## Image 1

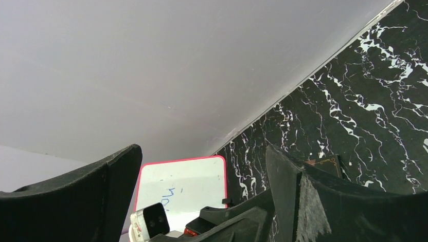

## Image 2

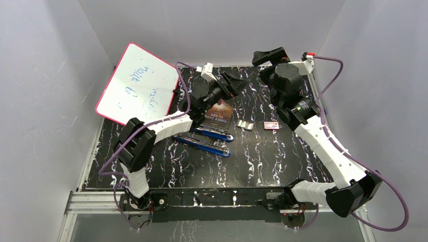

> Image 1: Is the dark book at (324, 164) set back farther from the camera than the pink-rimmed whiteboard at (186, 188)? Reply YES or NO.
NO
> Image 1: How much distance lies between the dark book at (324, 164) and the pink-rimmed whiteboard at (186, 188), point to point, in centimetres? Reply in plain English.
The dark book at (324, 164) and the pink-rimmed whiteboard at (186, 188) sit about 39.8 centimeters from each other.
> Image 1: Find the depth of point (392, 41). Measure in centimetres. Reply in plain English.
Looking through the camera, point (392, 41) is about 45.4 centimeters away.
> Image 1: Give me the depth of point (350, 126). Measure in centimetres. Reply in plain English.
Point (350, 126) has a depth from the camera of 46.6 centimeters.
